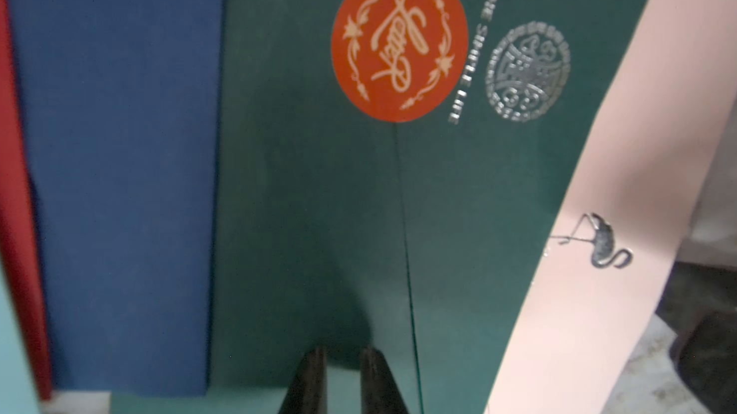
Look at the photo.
1. Nudge the silver stamp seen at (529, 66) a little leftward in the picture: are the orange round seal and the silver stamp then closer together or further apart?
Closer together
2. To narrow the gap between the dark green envelope and the silver stamp by nudging only the silver stamp, which side of the silver stamp do you touch, left or right, in the camera's view?
Right
3. If this image were a map with north pointing up, which of the dark green envelope or the orange round seal would lie further north?
The orange round seal
4. Starting a slow downward pan at the top of the picture, which would a viewer see before the other: the orange round seal or the dark green envelope?
The orange round seal
